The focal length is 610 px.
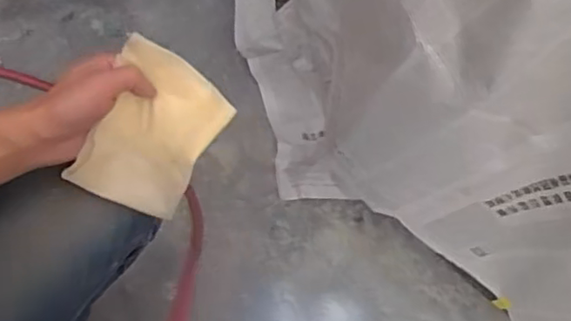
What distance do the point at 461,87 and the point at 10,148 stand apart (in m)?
0.37

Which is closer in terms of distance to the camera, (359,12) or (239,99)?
(359,12)

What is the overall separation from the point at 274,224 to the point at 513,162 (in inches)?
17.31

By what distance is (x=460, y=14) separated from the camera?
1.627 ft

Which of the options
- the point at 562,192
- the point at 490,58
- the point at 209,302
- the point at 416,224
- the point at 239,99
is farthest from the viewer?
the point at 239,99

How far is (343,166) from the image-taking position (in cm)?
74.1

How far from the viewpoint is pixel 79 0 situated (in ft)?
3.46

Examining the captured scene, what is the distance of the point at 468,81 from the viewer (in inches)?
19.91

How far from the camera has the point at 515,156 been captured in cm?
57.0

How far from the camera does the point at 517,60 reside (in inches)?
18.25

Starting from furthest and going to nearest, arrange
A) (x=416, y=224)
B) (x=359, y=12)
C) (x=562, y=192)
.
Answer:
(x=416, y=224) → (x=359, y=12) → (x=562, y=192)

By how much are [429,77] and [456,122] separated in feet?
0.15

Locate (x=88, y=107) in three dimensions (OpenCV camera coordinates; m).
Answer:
(-0.156, -0.042, 0.481)

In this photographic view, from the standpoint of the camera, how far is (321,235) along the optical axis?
936 millimetres

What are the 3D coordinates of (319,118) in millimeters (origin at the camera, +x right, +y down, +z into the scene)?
(55, -69, 994)

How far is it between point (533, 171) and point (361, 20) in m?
0.24

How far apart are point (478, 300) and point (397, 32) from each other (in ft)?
1.69

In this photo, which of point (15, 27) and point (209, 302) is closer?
point (209, 302)

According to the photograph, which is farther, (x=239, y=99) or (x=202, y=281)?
(x=239, y=99)

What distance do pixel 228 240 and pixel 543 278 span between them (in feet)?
1.48

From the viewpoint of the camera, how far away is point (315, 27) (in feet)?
2.62

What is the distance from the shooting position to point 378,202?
29.80 inches

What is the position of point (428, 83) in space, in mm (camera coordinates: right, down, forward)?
(128, -69, 545)
